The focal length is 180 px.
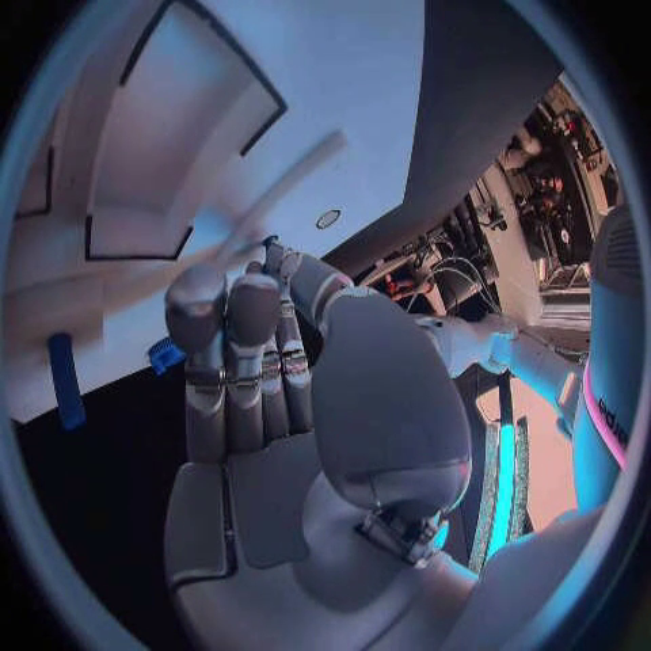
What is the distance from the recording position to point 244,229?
104 mm

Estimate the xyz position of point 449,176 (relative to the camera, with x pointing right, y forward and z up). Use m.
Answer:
(0.178, 0.184, 0.164)

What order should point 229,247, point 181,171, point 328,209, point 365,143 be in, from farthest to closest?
point 328,209
point 229,247
point 365,143
point 181,171

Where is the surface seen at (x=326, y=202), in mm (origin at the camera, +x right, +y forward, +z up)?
(4, 128, 75)

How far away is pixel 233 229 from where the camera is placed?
3.88 inches

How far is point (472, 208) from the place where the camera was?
438 millimetres

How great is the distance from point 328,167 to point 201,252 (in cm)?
8.9

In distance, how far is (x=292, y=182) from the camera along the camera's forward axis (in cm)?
9.0

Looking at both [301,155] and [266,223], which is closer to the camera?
[301,155]

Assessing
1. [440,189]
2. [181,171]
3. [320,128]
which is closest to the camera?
[181,171]

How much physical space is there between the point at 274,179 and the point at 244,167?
0.82 inches

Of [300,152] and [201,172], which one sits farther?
[300,152]

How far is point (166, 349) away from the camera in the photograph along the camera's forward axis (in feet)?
0.559

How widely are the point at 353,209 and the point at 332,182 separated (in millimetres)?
59

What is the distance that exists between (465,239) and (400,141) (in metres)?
0.584

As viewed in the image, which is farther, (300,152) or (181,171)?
(300,152)

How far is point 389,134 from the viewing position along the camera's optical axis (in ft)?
0.286

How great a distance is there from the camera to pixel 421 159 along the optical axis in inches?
4.99

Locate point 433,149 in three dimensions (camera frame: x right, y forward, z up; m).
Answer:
(0.101, 0.117, 0.126)

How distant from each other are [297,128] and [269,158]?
1.7cm

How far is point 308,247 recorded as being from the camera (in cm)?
18.7

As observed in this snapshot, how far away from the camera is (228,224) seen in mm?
91
